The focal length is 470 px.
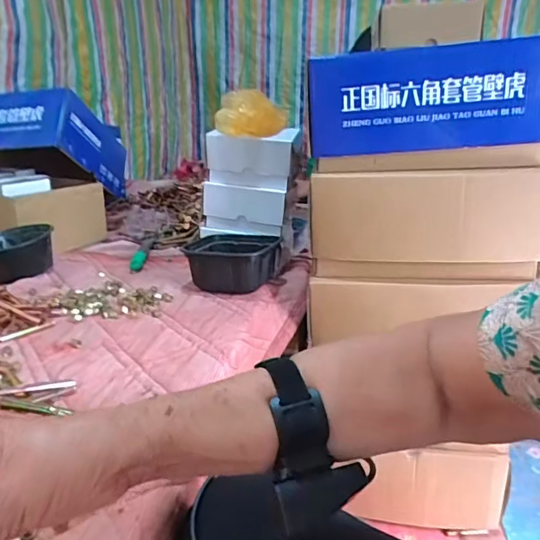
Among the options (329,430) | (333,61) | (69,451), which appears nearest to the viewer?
(69,451)

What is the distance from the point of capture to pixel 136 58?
201.7cm

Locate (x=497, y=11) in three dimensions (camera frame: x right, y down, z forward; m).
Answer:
(1.051, -1.194, 2.185)

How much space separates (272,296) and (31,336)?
0.402m

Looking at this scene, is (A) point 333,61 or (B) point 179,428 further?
(A) point 333,61

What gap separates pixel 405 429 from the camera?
0.329m

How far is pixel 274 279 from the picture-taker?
37.43 inches

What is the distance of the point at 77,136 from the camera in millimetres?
1104

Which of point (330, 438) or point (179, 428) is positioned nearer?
point (179, 428)

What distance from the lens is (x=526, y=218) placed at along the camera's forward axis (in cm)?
73.9

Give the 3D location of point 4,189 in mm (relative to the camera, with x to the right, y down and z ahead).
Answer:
(-556, -168, 989)

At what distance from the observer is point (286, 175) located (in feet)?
3.011

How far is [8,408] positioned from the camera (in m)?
0.511

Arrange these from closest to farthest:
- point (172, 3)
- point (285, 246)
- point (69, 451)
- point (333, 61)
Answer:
point (69, 451) < point (333, 61) < point (285, 246) < point (172, 3)

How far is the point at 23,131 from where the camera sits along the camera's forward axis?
3.497 feet

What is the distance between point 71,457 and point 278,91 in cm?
248.9

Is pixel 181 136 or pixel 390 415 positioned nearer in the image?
pixel 390 415

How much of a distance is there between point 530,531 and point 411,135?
2.655ft

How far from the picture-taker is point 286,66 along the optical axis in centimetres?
242.5

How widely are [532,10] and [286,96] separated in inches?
48.79

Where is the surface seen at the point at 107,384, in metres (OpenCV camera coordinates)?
(-0.204, 0.143, 0.592)

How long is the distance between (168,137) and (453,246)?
187.1cm

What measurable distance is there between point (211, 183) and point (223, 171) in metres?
0.037
